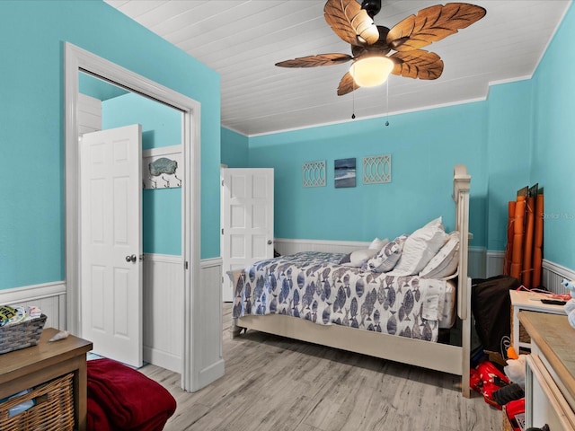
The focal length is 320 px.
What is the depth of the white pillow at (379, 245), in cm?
368.6
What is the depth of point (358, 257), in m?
3.273
